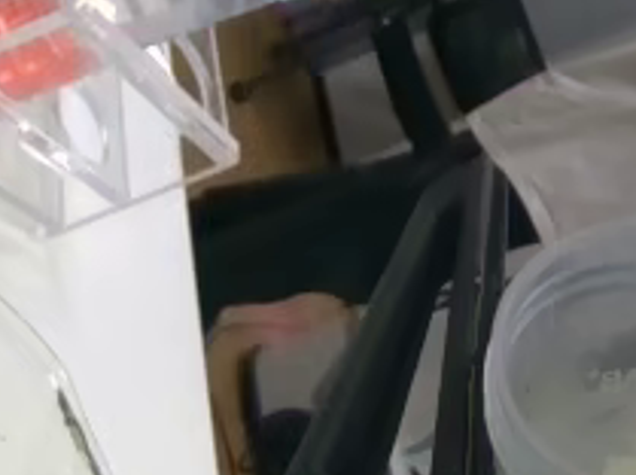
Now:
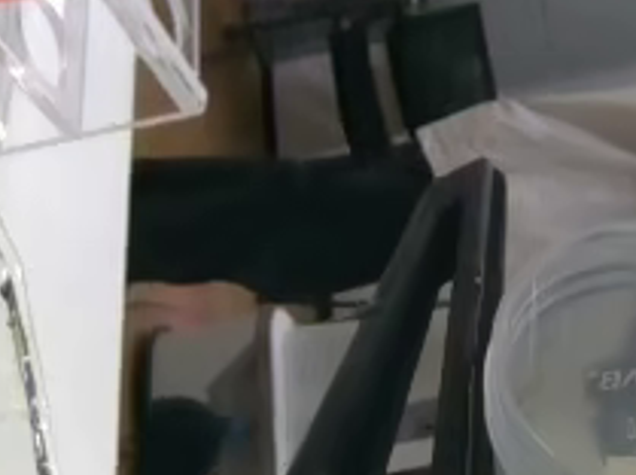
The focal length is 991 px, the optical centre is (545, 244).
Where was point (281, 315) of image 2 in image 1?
hidden
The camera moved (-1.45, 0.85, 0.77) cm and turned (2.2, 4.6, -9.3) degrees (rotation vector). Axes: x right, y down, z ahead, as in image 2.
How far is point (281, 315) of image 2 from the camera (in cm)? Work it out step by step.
Match in image 1: hidden, so can't triangulate
Estimated depth ≈ 205.5 cm
